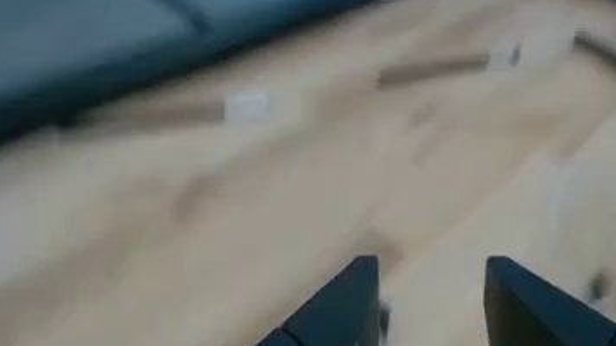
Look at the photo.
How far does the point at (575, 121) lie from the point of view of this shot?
41.9 centimeters
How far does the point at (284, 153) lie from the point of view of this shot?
38.0 centimeters
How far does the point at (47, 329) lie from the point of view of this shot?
27.9 centimeters
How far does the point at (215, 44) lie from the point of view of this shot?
45.6 centimeters
